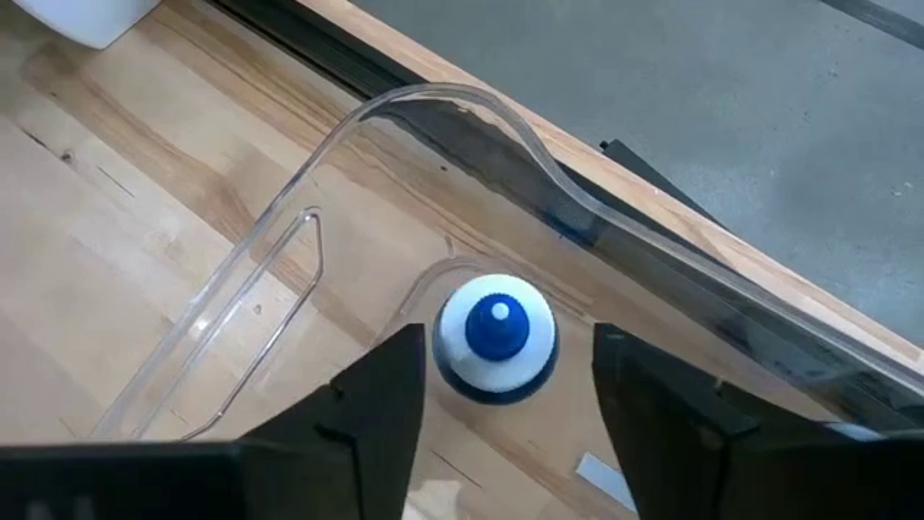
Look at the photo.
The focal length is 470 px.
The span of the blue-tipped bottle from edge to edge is 1in.
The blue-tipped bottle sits 4in from the camera.
